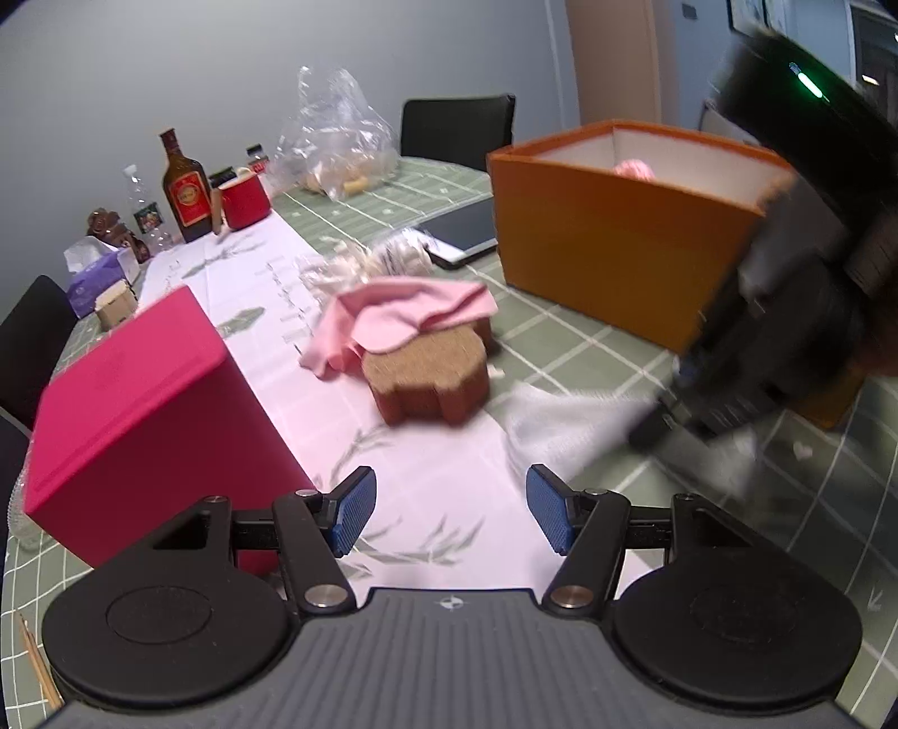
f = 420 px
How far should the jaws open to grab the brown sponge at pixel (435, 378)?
Approximately 6.9 centimetres.

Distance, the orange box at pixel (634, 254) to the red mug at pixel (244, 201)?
Approximately 69.7 centimetres.

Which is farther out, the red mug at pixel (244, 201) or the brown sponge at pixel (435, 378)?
The red mug.

